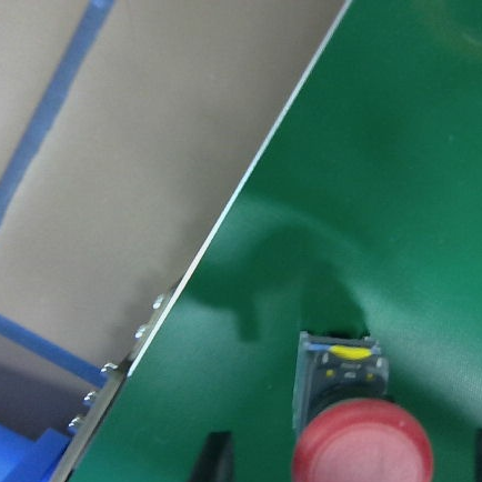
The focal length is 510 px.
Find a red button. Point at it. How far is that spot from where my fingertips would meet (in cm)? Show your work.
Where the fingertips would meet: at (351, 453), depth ~ 16.0 cm
Red button: at (361, 465), depth ~ 14.5 cm
Forward = object depth - fingertip depth = 14.5 - 16.0 = -1.5 cm
Right of the fingertips ~ 0.2 cm
Down from the fingertips ~ -0.2 cm
Total distance = sqrt(forward**2 + right**2 + down**2) = sqrt((-1.5)**2 + 0.2**2 + (-0.2)**2) = 1.5 cm
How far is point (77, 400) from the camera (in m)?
0.280
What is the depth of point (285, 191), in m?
0.190
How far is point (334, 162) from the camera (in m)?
0.189
